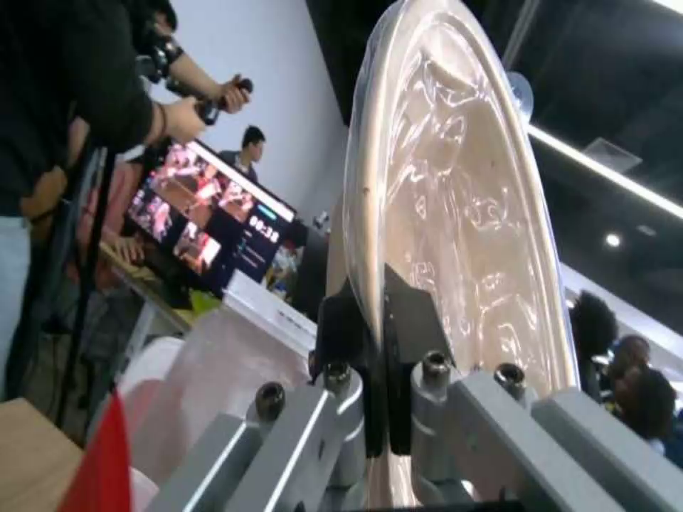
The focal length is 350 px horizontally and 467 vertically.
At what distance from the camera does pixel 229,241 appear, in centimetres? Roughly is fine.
Roughly 131 centimetres
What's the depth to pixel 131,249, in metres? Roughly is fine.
Roughly 1.34 metres
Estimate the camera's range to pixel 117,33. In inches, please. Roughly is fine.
Roughly 24 inches
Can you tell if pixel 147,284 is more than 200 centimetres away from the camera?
No
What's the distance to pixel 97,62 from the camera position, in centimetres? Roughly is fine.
Roughly 59 centimetres
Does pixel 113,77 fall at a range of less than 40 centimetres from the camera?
No
